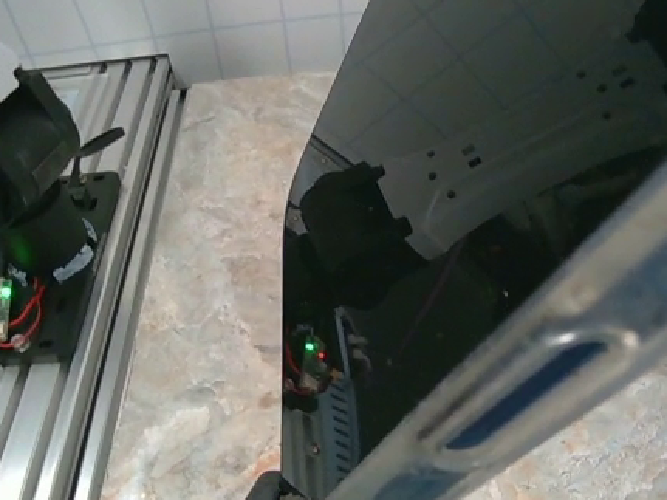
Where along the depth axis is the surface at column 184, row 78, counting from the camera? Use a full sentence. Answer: Seen from the camera, the surface at column 184, row 78 lies at a depth of 717 mm.
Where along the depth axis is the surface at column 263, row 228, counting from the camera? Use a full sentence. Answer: Seen from the camera, the surface at column 263, row 228 lies at a depth of 488 mm.
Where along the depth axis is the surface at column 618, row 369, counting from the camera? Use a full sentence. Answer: Seen from the camera, the surface at column 618, row 369 lies at a depth of 48 mm.
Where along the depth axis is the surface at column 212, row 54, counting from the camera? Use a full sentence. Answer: Seen from the camera, the surface at column 212, row 54 lies at a depth of 700 mm.
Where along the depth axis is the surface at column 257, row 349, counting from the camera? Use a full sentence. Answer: Seen from the camera, the surface at column 257, row 349 lies at a depth of 407 mm.
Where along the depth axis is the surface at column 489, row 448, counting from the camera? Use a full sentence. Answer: Seen from the camera, the surface at column 489, row 448 lies at a depth of 57 mm.
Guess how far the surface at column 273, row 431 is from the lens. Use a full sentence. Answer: The camera's distance to the surface at column 273, row 431 comes out to 366 mm.
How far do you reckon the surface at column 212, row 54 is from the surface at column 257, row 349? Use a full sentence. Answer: The estimated distance from the surface at column 257, row 349 to the surface at column 212, row 54 is 421 mm.
